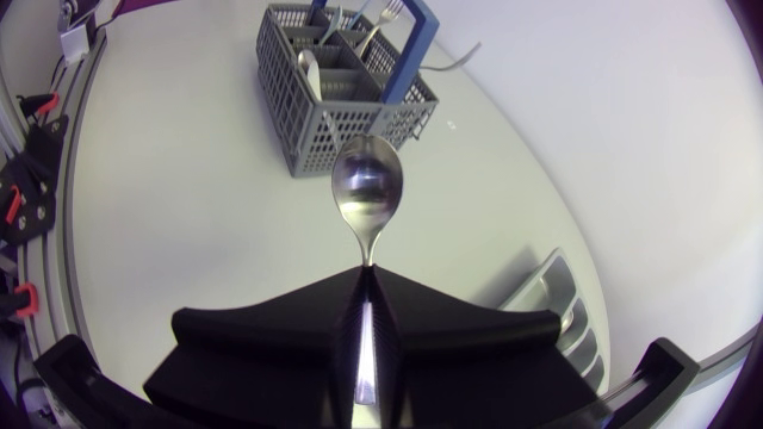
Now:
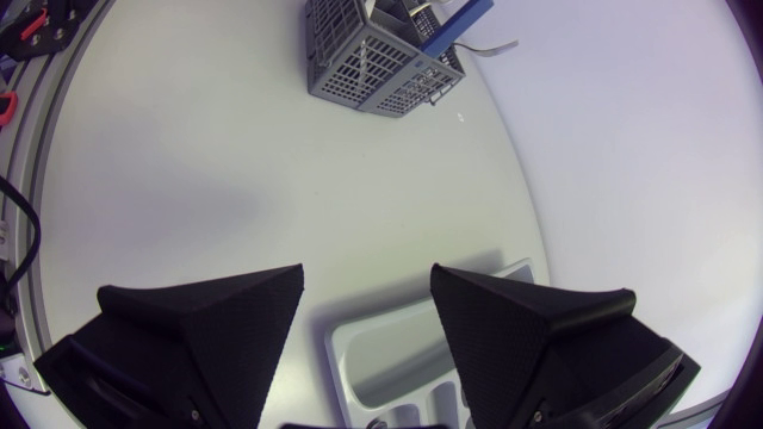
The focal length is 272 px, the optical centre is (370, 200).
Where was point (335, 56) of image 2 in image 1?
[301, 142]
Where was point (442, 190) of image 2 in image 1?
[455, 214]
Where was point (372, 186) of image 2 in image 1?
[383, 245]
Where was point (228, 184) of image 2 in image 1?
[250, 299]
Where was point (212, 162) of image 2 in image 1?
[229, 284]
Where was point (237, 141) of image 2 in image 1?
[243, 255]
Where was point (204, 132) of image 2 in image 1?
[210, 258]
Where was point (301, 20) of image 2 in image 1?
[260, 95]
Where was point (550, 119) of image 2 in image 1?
[540, 88]
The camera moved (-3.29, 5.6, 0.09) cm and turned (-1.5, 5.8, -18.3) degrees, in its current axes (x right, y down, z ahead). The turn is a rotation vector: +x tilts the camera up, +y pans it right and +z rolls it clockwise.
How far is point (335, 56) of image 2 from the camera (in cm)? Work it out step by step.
Same point in image 1: (301, 142)
Lens distortion: too large to triangulate
Depth by eye ≈ 23.5 cm
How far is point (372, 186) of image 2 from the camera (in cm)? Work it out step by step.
Same point in image 1: (383, 245)
Lens distortion: small
Without the rotation = (383, 245) rotated by (1.5, -5.8, 18.3) degrees = (342, 235)
Disparity in y = 235 - 186 = 49 px
Pixels from centre = 235 - 200 = 35 px
Depth = (focal length × move down - pixels from centre × move ahead) / disparity = (272 × 5.6 - 35 × 0.09) / 49 = (1523.2 - 3.15) / 49 = 1520.05 / 49 = 31.0 cm
